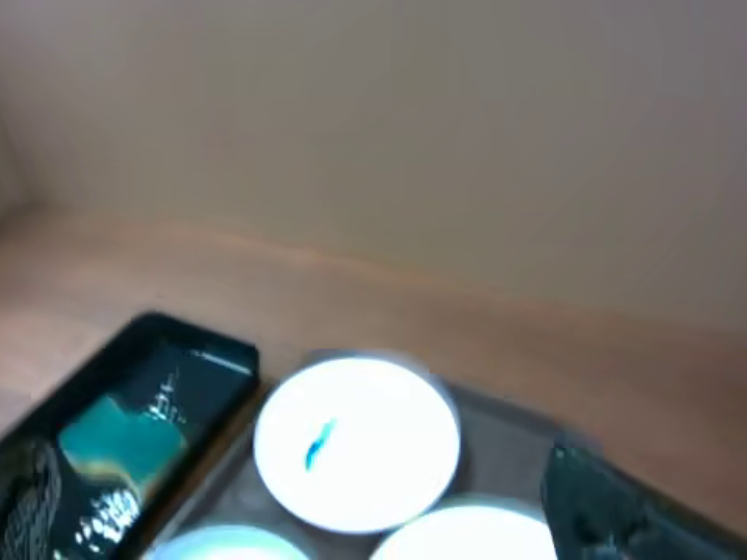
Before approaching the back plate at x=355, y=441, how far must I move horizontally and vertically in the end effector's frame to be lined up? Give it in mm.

50 right, then 266 down

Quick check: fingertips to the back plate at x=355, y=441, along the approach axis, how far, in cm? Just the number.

30

